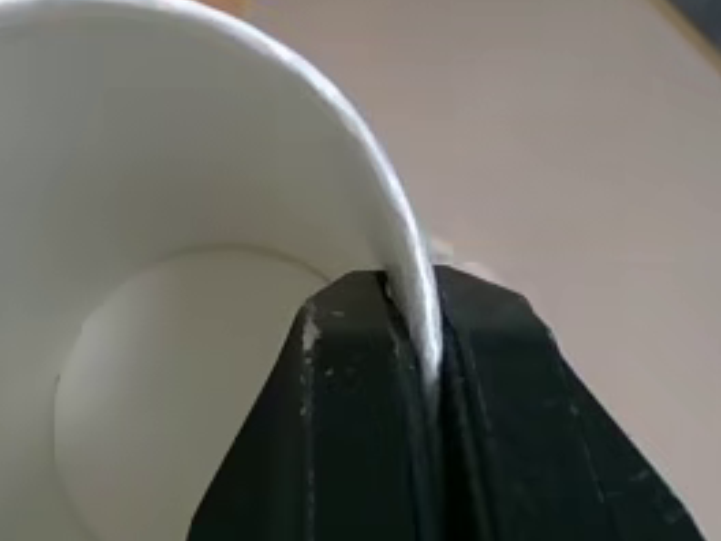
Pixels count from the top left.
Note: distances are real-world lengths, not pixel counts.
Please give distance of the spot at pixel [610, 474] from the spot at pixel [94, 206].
That's roughly 8.2cm.
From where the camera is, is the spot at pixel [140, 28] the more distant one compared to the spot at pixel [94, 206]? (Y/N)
N.
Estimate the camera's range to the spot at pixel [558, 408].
That's 7.2cm.
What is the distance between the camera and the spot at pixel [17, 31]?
The camera is 9.0cm from the spot at pixel [17, 31].
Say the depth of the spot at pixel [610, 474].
6.8cm, roughly.
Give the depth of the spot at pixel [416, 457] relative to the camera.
6.8cm from the camera.
